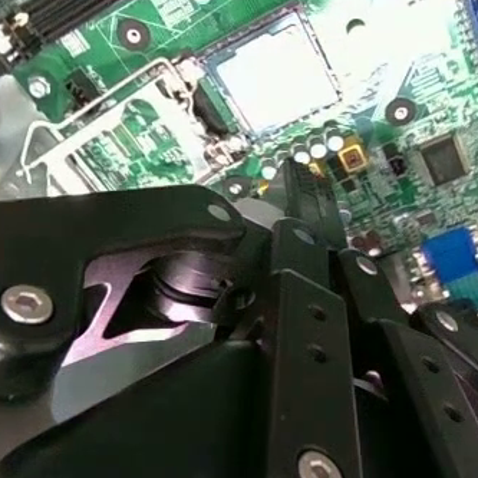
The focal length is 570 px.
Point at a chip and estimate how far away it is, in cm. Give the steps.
Pixel: (444, 161)
Endpoints: (426, 166), (461, 154)
Size in pixels = √((461 − 426)² + (166 − 154)²) = 37 px
Real size ≈ 1.5 cm
Distance = focal length × real size / size in pixels = 570 × 1.5 / 37 = 23.1 cm
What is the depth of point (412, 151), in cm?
23.6
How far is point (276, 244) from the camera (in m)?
0.114
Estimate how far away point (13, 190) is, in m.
0.204
